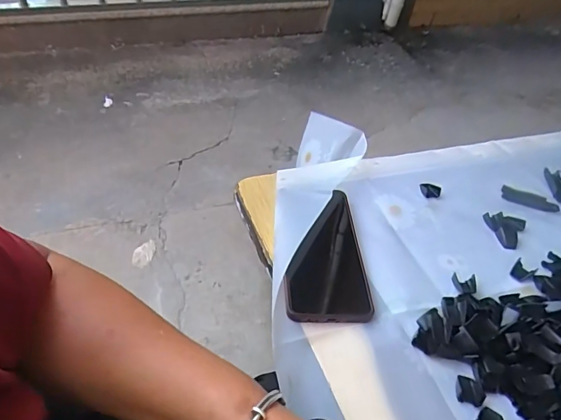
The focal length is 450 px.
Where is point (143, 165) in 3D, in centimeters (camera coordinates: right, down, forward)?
(-37.2, -12.0, 119.4)

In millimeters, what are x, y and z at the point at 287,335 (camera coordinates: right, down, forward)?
(5, 106, 376)

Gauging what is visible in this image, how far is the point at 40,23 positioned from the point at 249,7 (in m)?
0.670

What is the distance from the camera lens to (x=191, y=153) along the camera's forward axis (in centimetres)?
125.3

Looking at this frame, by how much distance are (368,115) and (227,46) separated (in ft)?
1.879

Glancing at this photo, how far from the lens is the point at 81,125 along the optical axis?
1.239 m

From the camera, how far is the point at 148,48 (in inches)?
60.01

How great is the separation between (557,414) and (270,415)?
0.239 metres

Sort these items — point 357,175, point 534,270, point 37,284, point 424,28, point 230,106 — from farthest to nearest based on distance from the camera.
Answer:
point 424,28, point 230,106, point 357,175, point 534,270, point 37,284

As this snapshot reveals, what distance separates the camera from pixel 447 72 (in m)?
1.682

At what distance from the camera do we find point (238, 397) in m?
0.260

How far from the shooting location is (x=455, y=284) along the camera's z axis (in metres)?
0.435

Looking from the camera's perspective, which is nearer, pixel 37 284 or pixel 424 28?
pixel 37 284

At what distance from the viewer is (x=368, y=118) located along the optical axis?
4.826 feet

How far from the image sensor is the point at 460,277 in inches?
17.35

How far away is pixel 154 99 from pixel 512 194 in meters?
1.151

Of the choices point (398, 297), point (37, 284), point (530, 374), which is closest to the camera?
point (37, 284)

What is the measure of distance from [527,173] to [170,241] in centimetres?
73.5

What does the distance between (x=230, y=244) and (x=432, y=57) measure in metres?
1.187

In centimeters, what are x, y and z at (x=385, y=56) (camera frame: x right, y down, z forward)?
(39.7, -58.4, 170.9)

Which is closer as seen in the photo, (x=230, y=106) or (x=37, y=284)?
(x=37, y=284)

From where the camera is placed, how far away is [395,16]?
1.762 m

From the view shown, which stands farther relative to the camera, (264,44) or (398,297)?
(264,44)
